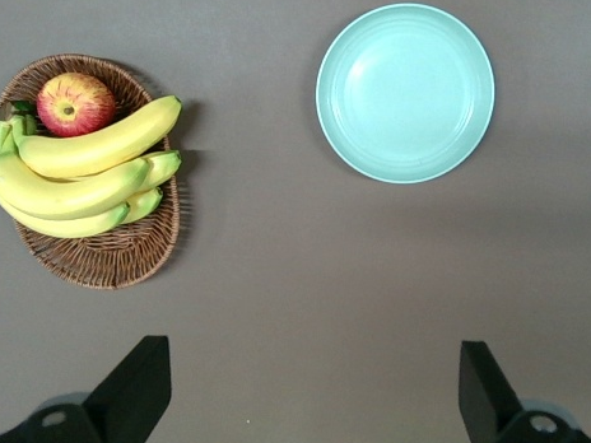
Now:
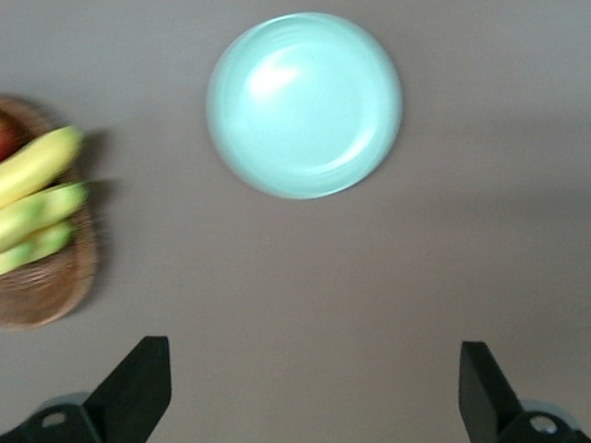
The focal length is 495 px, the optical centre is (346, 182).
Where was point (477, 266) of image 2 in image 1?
[548, 264]
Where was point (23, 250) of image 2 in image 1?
[120, 212]
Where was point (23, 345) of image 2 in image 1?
[96, 306]
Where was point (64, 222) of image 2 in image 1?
[157, 188]
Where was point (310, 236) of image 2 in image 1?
[390, 221]
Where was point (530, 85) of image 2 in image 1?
out of view
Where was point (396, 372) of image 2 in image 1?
[458, 361]
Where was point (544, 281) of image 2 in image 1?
out of view
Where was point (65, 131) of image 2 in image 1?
[169, 100]
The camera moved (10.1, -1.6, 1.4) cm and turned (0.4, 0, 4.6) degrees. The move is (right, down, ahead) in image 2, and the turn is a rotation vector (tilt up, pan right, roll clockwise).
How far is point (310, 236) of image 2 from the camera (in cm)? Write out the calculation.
Same point in image 1: (390, 221)
Lens distortion: small
With the camera's turn undone = (390, 221) rotated by (-0.4, 0, -4.6) degrees = (393, 221)
Shift in x = 393 − 310 = 83 px
Pixels from centre = 393 − 346 = 47 px
Depth = (focal length × move right − pixels from centre × move ahead) ÷ shift = (495 × 10.1 − 47 × 1.4) ÷ 83 = (4999.5 − 65.8) ÷ 83 = 4933.7 ÷ 83 = 59.4 cm
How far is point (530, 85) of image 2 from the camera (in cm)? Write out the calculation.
Same point in image 1: out of view, so can't triangulate
Estimated depth ≈ 55.5 cm
